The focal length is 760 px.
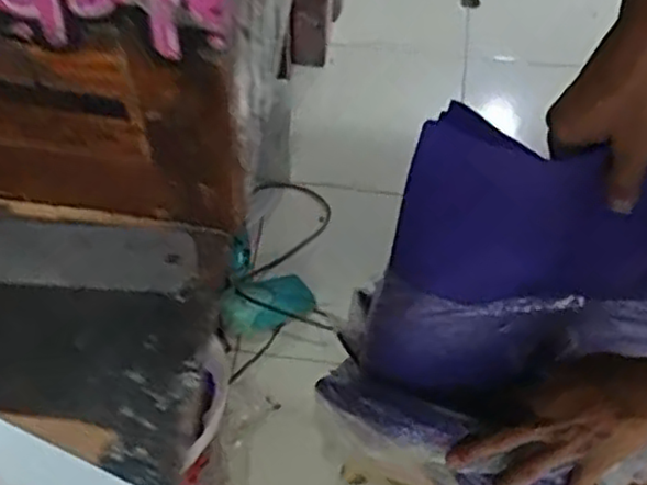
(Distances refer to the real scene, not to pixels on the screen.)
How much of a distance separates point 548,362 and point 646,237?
0.604ft

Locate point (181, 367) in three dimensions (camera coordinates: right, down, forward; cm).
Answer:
(-5.7, 5.0, 29.8)

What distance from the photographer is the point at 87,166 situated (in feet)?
0.983

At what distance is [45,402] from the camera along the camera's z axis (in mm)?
286

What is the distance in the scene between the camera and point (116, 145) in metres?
0.283

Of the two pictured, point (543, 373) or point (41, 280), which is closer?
point (41, 280)

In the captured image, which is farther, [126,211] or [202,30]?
[126,211]

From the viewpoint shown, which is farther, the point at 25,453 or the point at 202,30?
the point at 25,453

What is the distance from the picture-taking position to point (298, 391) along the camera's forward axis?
3.498 ft

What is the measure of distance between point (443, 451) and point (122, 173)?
1.521 ft

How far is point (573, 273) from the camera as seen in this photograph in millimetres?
561

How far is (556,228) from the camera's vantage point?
52.8cm

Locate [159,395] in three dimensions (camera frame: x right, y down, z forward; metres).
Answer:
(-0.065, 0.061, 0.292)

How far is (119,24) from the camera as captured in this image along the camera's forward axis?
0.736 ft

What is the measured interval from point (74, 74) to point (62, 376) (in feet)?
0.391

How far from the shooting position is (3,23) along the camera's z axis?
23.0 centimetres

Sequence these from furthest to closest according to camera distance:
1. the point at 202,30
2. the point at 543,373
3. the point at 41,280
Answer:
the point at 543,373, the point at 41,280, the point at 202,30

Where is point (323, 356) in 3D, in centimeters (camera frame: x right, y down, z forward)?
(-0.2, 16.5, 108.6)

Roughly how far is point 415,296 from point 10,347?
1.156 feet

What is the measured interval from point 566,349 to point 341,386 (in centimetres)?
19.7

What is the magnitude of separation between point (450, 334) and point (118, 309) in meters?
0.375

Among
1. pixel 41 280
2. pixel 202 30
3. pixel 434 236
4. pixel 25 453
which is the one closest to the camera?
pixel 202 30

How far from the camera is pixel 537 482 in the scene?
639 millimetres
